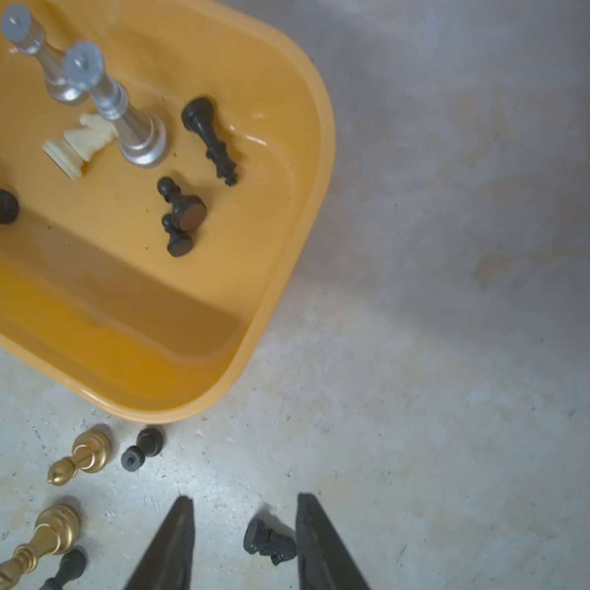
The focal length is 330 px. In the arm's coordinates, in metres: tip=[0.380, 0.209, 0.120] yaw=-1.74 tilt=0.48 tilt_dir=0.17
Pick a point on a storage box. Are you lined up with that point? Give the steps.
Storage box: pixel (96, 328)
Spot straight below the gripper: (279, 396)
Offset right in the image ≈ -0.112 m
Offset up in the image ≈ 0.038 m
Image right, in the arm's axes = (cos(yaw), sin(yaw)) = (cos(-1.74), sin(-1.74)) = (-0.168, -0.986)
Image up, in the arm's axes = (-sin(yaw), cos(yaw)) = (0.986, -0.168)
Move = offset right · image right + offset up · image up = -0.112 · (-0.168, -0.986) + 0.038 · (0.986, -0.168) = (0.056, 0.104) m
Goal = tip + move = (0.380, 0.209) + (0.056, 0.104) = (0.436, 0.313) m
Length of the move = √(0.056² + 0.104²) = 0.118 m
Lined up (within 0.02 m)? 0.118 ≥ 0.02, so no
